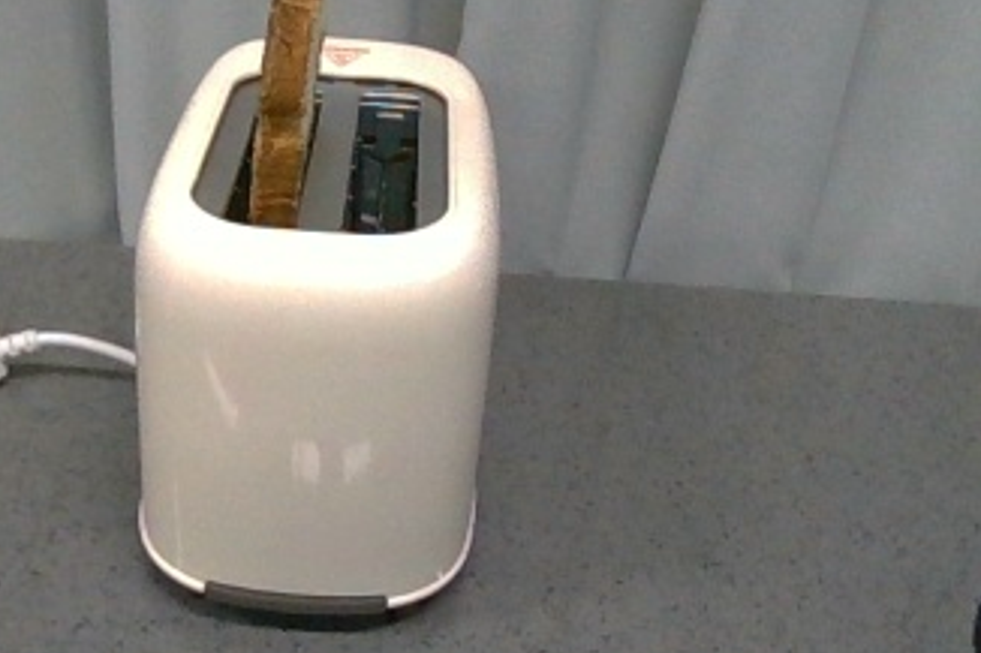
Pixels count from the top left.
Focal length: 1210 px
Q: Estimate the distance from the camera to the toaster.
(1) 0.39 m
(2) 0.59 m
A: (1) 0.39 m
